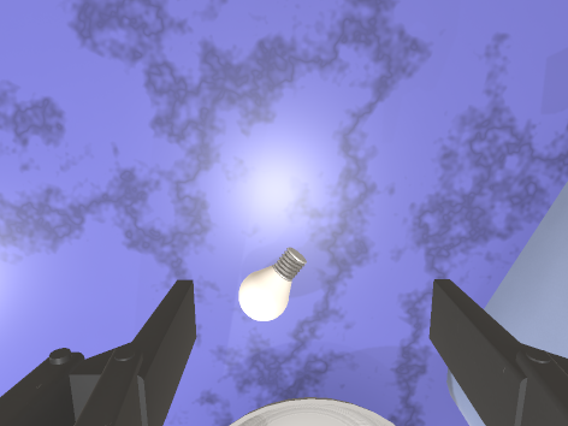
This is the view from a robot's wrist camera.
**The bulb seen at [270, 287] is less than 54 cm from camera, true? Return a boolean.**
true

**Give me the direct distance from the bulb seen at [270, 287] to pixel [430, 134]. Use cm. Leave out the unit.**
12.2

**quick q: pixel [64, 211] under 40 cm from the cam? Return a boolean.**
true

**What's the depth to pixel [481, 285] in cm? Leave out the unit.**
26.1

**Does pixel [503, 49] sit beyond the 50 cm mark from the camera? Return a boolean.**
false

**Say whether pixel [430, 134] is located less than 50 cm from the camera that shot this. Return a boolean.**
true

